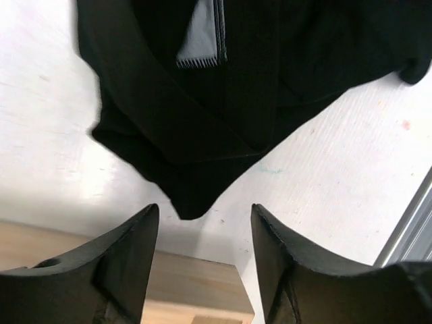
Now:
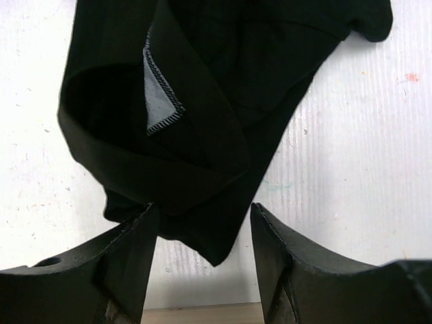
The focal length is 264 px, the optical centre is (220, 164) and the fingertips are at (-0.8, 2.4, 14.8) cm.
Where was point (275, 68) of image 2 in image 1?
[334, 67]
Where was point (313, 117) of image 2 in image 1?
[325, 122]
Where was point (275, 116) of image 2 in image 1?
[303, 109]
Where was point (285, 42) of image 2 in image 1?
[356, 48]
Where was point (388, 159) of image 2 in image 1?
[356, 181]
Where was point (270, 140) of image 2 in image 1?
[285, 127]
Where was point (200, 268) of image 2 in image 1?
[163, 214]
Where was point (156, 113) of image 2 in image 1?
[196, 48]
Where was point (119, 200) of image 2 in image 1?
[117, 123]
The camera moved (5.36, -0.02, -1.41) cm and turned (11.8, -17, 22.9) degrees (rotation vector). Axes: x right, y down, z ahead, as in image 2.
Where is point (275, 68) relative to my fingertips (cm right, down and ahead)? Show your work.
Match in image 1: (334, 67)
Lens distortion: small
With the camera's turn undone = (334, 67) rotated by (-11.8, 17, -22.9) degrees = (384, 58)
Disparity in x = 384 - 275 = 109 px
Pixels from centre = 384 - 220 = 164 px
Depth = (focal length · move right - pixels from centre · move ahead) / disparity = (264 · 5.36 - 164 · (-1.41)) / 109 = (1415.04 - (-231.24)) / 109 = 1646.28 / 109 = 15.1 cm
Right of the camera = (x - centre x) · depth / focal length = (275 - 220) · 15.1 / 264 = 3.1 cm
Down from the camera = (y - centre y) · depth / focal length = (68 - 164) · 15.1 / 264 = -5.5 cm
From the fingertips = (right, down, depth) - fingertips = (3.1, -5.5, 15.1) - (-0.8, 2.4, 14.8) = (3.9, -7.9, 0.3) cm
Is that point where the fingertips would close? no
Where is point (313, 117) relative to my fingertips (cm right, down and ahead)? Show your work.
Match in image 1: (325, 122)
Lens distortion: small
With the camera's turn undone = (325, 122) rotated by (-11.8, 17, -22.9) degrees = (405, 114)
Disparity in x = 405 - 313 = 92 px
Pixels from centre = 405 - 220 = 185 px
Depth = (focal length · move right - pixels from centre · move ahead) / disparity = (264 · 5.36 - 185 · (-1.41)) / 92 = (1415.04 - (-260.85)) / 92 = 1675.89 / 92 = 18.2 cm
Right of the camera = (x - centre x) · depth / focal length = (313 - 220) · 18.2 / 264 = 6.4 cm
Down from the camera = (y - centre y) · depth / focal length = (117 - 164) · 18.2 / 264 = -3.2 cm
From the fingertips = (right, down, depth) - fingertips = (6.4, -3.2, 18.2) - (-0.8, 2.4, 14.8) = (7.2, -5.6, 3.4) cm
Is that point where the fingertips would close? no
